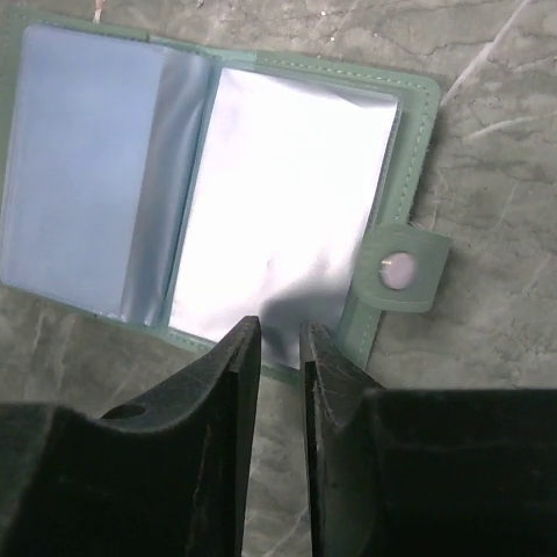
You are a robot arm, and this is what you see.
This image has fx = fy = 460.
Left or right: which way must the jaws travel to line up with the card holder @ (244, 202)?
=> left
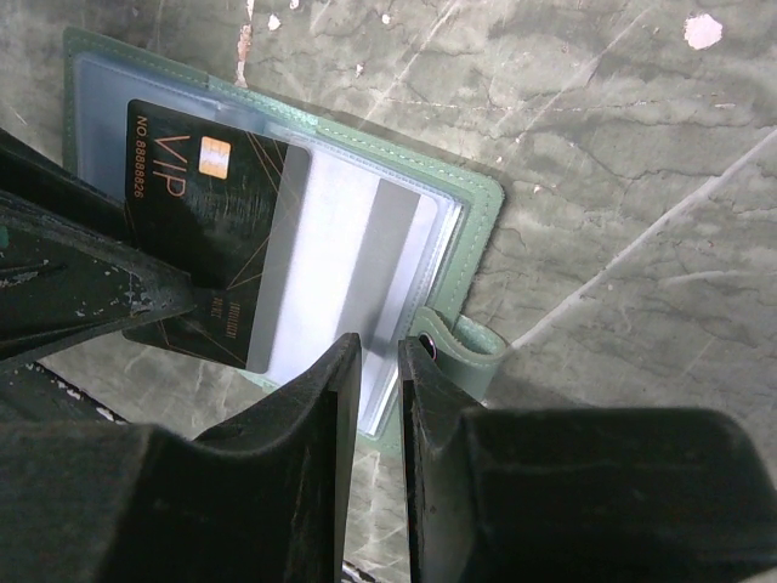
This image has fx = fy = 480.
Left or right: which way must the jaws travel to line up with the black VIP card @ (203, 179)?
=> left
